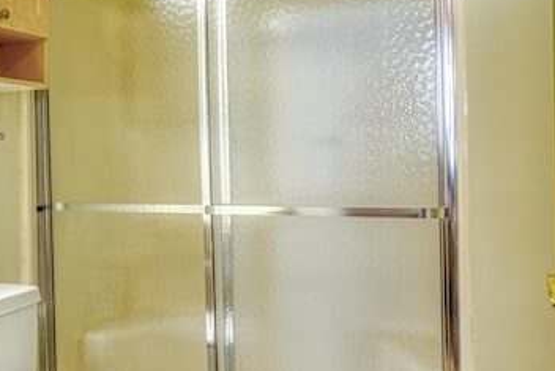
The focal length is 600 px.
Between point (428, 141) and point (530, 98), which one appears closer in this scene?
point (530, 98)

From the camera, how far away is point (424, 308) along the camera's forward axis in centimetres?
192

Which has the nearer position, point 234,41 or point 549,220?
point 549,220

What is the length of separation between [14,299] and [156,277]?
639 millimetres

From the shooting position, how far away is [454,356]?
6.04 ft

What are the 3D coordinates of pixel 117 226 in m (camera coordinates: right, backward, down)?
(-0.62, -2.26, 0.16)

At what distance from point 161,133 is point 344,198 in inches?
28.8

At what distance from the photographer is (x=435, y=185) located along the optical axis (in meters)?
1.88

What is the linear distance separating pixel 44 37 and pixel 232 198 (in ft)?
2.71

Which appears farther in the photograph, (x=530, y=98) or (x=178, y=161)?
(x=178, y=161)

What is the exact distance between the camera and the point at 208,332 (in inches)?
84.6

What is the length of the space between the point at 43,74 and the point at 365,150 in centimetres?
107

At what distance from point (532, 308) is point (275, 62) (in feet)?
3.65

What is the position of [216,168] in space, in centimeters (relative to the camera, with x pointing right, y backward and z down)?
(-22, -213, -6)

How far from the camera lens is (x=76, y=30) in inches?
89.7

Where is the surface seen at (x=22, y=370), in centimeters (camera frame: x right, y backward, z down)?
(-79, -175, 57)

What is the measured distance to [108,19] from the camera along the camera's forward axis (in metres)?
2.27

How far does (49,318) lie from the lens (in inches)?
87.4

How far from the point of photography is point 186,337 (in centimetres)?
223

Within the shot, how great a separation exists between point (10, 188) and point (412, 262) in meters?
1.40

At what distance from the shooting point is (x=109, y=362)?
2287mm
